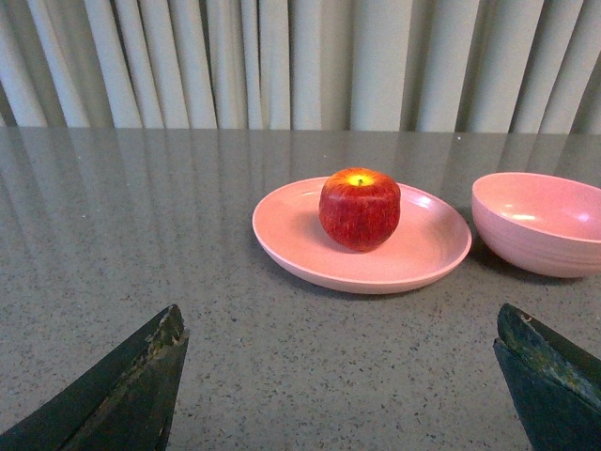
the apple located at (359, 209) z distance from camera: 30 centimeters.
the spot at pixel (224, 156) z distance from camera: 57 centimeters.
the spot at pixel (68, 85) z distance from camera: 67 centimeters.
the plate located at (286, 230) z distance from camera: 36 centimeters.
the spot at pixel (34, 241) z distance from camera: 35 centimeters.
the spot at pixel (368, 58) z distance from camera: 66 centimeters.
